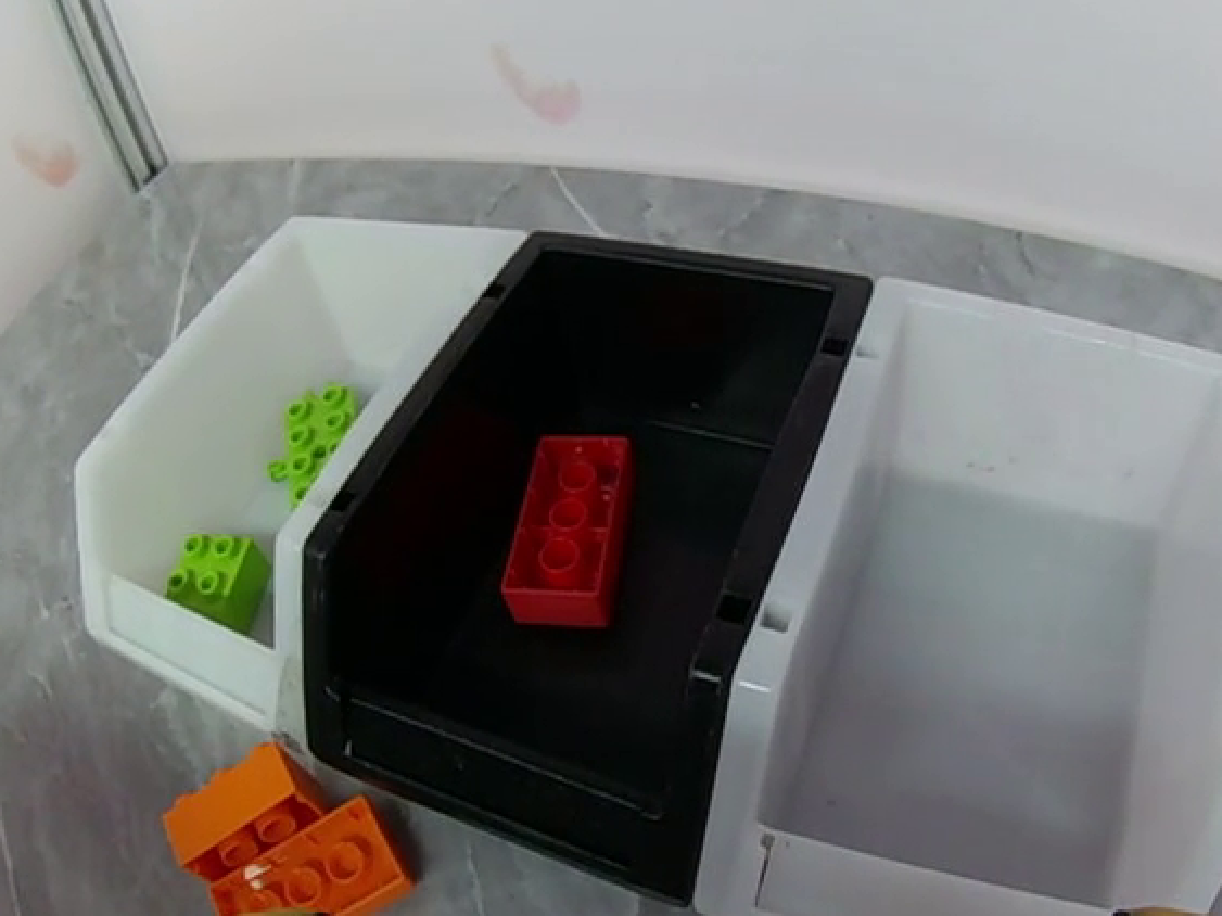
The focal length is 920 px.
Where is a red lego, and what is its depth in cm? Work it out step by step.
Position in the image: (565, 565)
Edges: (520, 522), (623, 538)
Span in pixels = √((623 - 520)² + (538 - 522)²) = 104 px
True span ≈ 3.5 cm
Distance = focal length · true span / span in pixels = 920 · 3.5 / 104 = 31.0 cm
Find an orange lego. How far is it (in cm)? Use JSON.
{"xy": [257, 802], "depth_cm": 23.1}
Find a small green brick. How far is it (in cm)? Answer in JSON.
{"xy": [220, 578], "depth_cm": 29.3}
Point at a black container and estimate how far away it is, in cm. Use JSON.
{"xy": [582, 706], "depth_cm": 27.6}
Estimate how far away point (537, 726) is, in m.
0.273
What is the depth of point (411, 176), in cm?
49.6
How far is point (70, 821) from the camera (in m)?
0.259
